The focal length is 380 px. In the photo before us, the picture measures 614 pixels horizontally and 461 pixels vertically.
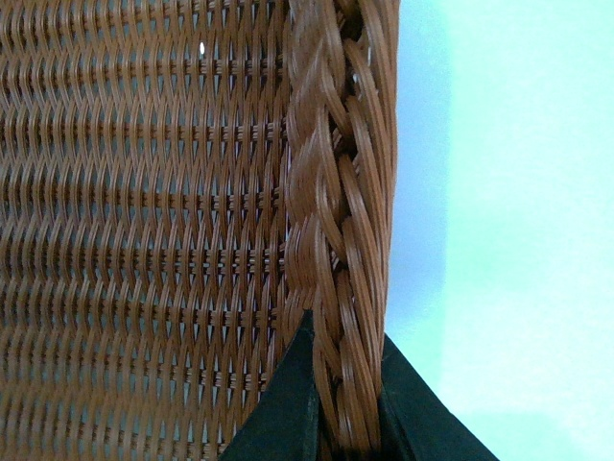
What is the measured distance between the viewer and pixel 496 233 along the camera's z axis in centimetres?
15.6

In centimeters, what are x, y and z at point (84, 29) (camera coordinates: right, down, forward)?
(-9.0, -8.3, 15.3)

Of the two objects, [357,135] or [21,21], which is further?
[21,21]

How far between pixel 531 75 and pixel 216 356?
17.0 centimetres

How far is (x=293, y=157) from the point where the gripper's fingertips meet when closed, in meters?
0.059

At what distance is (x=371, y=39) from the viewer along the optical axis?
0.069 metres

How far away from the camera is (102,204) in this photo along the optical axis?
152mm

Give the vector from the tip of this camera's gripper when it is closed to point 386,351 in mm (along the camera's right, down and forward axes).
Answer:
(8, 1, -24)

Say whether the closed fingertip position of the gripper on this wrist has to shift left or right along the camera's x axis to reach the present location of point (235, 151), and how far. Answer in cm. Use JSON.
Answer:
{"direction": "left", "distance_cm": 3.5}

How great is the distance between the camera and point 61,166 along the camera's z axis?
154 mm

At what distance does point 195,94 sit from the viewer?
0.145 meters

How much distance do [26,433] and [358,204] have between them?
0.174 meters

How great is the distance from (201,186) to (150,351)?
6.7 cm

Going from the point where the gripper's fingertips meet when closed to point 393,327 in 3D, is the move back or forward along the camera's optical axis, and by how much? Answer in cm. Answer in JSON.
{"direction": "forward", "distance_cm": 5.7}

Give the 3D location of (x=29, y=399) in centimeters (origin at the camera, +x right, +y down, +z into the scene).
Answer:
(-11.2, 6.6, 15.3)

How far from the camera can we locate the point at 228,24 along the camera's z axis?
0.144 metres

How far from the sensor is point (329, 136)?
0.239ft

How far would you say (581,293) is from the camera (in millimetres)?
154

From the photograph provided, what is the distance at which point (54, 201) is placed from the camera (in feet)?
0.511

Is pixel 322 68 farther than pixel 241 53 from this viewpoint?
No

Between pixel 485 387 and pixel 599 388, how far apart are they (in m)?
0.044

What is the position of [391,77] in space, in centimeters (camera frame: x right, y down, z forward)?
(1.6, -2.9, 7.0)

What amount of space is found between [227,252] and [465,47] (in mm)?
130

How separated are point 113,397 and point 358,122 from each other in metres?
0.143
